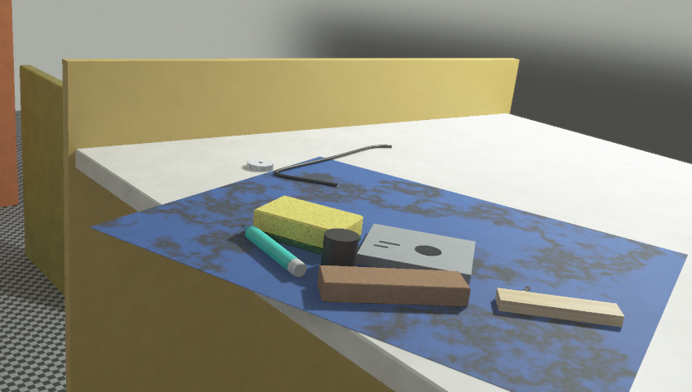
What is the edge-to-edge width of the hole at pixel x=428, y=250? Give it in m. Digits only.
0.029

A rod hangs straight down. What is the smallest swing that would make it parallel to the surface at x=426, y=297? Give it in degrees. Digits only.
0

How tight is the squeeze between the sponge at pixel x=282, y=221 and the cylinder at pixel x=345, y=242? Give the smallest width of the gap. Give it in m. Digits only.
0.007

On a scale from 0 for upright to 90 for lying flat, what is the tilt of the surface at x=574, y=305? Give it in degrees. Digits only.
89

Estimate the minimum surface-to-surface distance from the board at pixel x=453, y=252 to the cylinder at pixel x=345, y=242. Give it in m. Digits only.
0.007

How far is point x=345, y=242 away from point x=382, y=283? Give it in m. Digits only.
0.065

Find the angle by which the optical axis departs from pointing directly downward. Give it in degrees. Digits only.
72

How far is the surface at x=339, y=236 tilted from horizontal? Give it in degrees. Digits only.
1

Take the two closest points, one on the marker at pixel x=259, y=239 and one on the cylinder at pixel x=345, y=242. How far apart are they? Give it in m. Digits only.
0.023

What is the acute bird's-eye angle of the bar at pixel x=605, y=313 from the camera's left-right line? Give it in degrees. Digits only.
5

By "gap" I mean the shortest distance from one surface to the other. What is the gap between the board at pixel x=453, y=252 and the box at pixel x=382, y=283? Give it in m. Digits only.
0.016

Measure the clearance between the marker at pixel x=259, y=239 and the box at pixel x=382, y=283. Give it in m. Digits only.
0.017

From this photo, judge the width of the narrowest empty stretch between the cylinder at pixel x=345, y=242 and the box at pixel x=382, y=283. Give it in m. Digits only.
0.020

